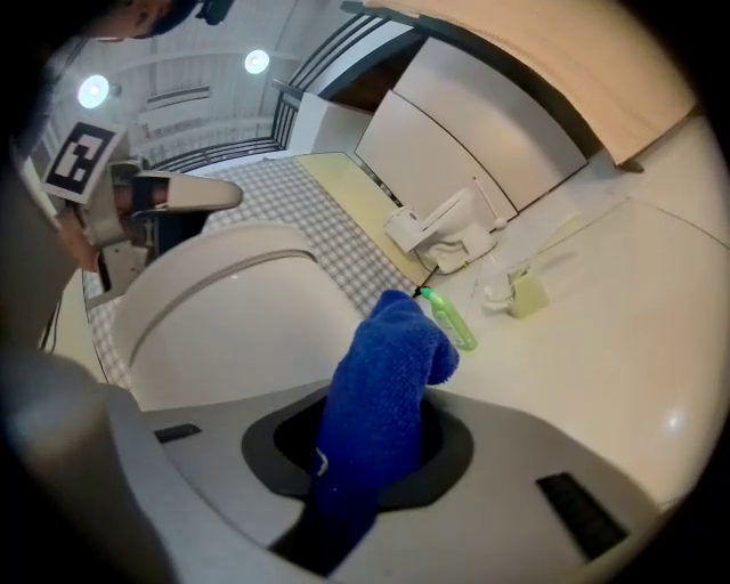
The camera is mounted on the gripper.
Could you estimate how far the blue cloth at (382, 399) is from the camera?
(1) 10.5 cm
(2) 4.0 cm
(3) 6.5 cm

(3)

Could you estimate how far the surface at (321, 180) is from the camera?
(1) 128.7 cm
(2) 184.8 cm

(1)

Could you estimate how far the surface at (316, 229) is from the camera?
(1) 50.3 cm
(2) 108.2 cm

(2)

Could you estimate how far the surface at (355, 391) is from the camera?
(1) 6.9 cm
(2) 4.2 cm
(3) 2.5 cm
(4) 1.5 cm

(1)

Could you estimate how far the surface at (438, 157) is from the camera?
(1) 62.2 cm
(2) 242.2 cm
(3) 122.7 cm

(3)

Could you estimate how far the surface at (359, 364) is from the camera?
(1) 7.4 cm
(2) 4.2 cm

(1)

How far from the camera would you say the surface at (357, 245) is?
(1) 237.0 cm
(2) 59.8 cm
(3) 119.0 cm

(3)

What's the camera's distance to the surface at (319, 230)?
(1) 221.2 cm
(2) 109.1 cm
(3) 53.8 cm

(2)

